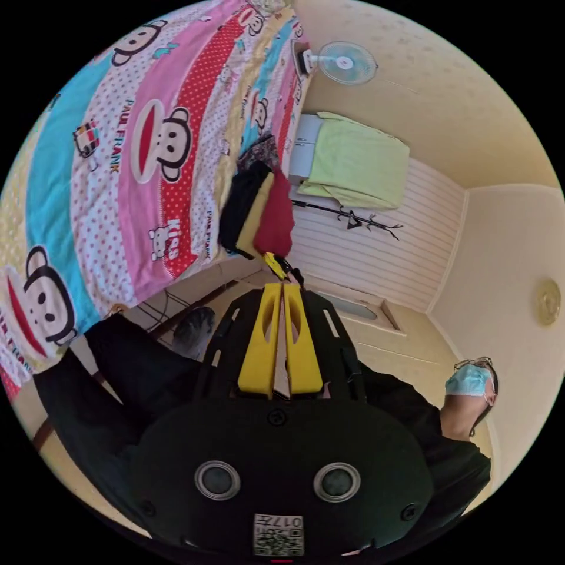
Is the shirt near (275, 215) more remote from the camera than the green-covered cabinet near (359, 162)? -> No.
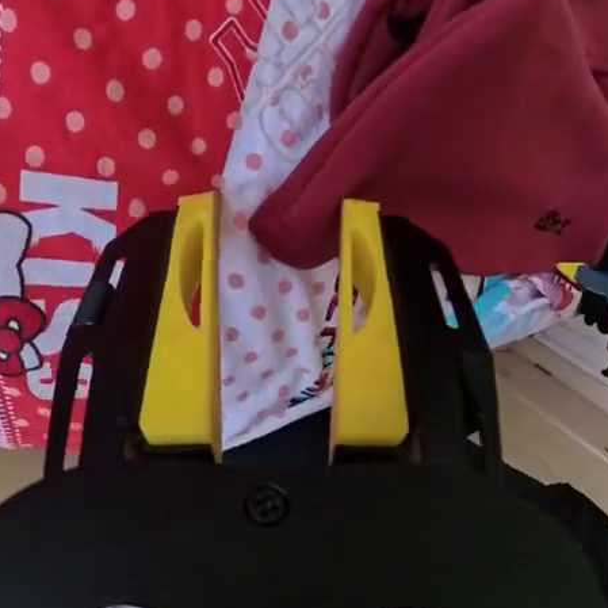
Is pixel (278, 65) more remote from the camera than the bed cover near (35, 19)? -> Yes.
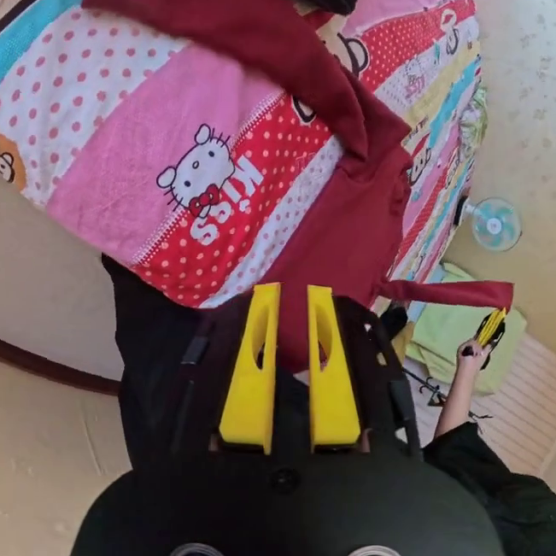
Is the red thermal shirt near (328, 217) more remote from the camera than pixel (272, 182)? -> Yes.
